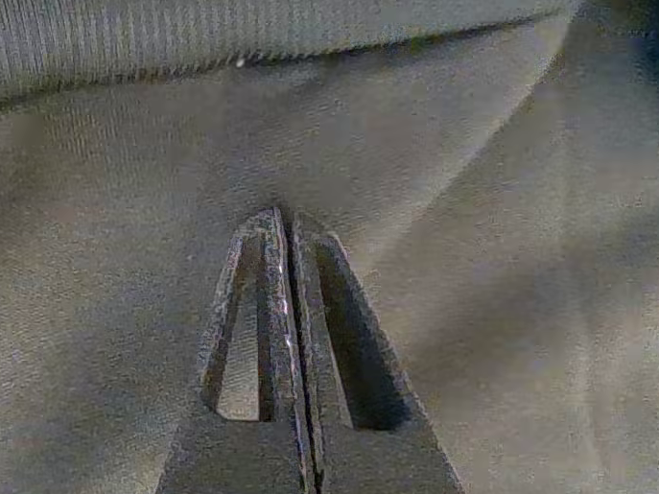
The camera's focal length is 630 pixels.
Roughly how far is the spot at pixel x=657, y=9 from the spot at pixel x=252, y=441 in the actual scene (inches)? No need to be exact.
7 in
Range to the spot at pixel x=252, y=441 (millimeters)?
79 mm
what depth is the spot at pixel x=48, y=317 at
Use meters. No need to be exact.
0.12 m
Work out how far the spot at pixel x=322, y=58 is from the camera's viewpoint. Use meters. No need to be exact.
0.13 m
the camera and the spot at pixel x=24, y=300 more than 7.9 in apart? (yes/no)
No
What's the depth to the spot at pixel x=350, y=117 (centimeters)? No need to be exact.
14 cm
